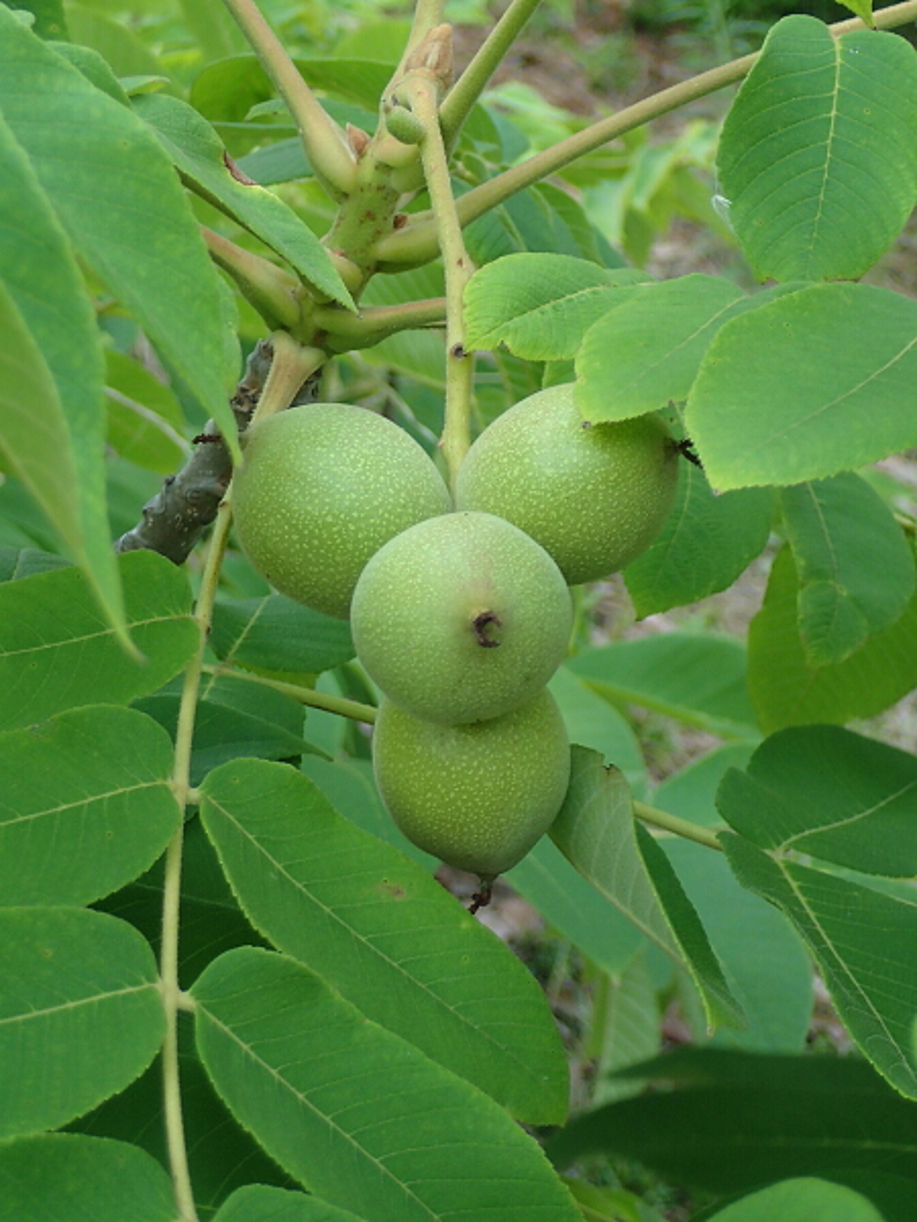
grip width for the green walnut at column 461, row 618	39mm
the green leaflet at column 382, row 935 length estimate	88mm
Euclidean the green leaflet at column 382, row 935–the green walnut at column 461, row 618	62mm
